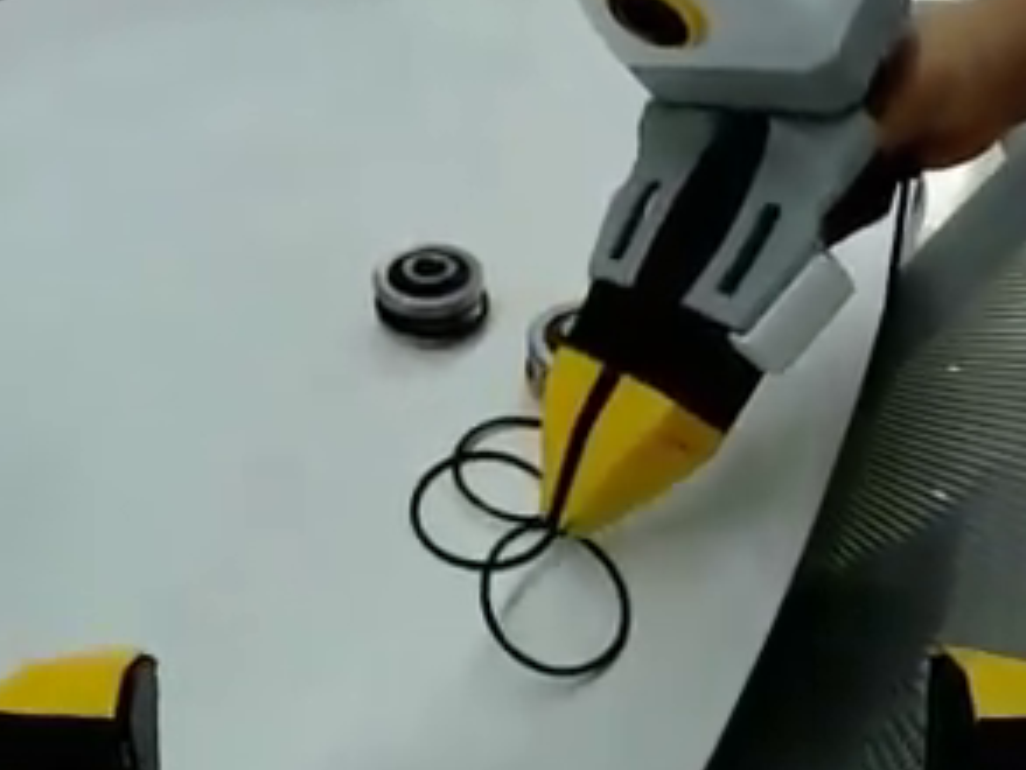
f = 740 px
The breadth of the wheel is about 4.1 cm.
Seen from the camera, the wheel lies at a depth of 26.4 cm.
